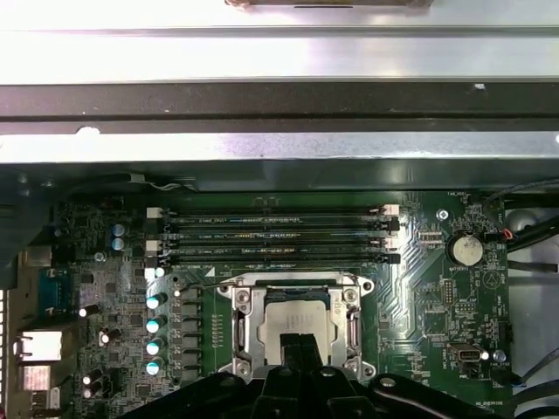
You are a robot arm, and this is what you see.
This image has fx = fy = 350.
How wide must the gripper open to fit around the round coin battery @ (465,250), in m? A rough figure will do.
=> Around 0.02 meters, I'd say.
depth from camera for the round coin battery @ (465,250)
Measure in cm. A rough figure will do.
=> Approximately 23 centimeters.
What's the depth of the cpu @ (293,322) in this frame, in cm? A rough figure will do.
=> I'd estimate 22 centimeters.
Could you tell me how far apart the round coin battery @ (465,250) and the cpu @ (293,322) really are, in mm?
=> Somewhere around 122 millimeters.
